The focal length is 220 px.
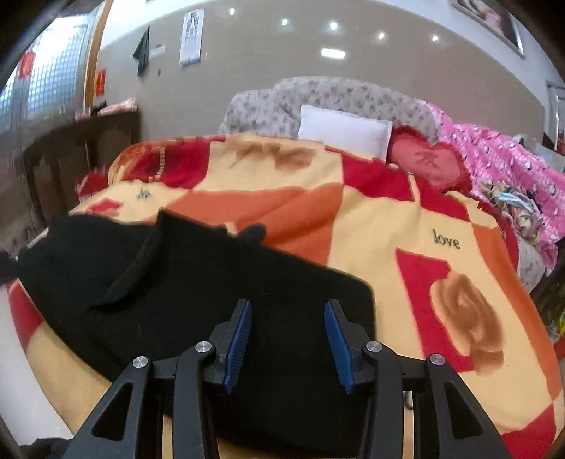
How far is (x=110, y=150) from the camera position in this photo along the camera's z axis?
1211 millimetres

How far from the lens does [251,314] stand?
11.6 cm

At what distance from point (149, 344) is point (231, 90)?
1482mm

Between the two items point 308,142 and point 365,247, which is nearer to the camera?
point 365,247

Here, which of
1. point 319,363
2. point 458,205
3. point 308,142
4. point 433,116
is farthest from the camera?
point 433,116

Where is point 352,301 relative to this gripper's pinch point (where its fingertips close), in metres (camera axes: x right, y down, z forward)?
(0.042, -0.004, 0.001)

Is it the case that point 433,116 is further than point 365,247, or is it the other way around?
point 433,116

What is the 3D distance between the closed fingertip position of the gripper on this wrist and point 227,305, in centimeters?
3.6

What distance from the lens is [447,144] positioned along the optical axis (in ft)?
2.414

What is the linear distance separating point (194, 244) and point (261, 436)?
119 millimetres

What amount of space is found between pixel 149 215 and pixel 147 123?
1665 mm

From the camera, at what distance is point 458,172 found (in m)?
0.664

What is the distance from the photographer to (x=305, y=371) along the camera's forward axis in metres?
0.100

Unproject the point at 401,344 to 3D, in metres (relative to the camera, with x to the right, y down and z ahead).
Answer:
(0.086, 0.069, 0.132)

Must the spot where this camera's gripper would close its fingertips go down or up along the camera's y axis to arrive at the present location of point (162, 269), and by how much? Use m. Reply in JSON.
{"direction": "up", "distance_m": 0.024}

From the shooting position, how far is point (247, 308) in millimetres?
104

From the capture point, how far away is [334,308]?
0.342 ft

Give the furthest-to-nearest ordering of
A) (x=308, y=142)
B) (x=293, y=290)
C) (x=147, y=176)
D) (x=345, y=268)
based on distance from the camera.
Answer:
(x=308, y=142) → (x=147, y=176) → (x=345, y=268) → (x=293, y=290)

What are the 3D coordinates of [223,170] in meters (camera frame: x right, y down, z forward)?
(-0.108, -0.141, 0.357)

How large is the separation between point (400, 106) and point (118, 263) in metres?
1.168

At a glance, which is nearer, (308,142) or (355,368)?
(355,368)

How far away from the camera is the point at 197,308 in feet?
0.373

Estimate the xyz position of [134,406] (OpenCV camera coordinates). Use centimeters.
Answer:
(-4.6, 4.7, 4.1)

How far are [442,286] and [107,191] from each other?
0.569 meters

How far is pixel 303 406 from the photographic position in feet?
0.282

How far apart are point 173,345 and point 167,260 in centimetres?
5.5

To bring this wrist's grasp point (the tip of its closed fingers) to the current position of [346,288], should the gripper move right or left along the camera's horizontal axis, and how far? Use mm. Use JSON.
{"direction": "right", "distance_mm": 39}
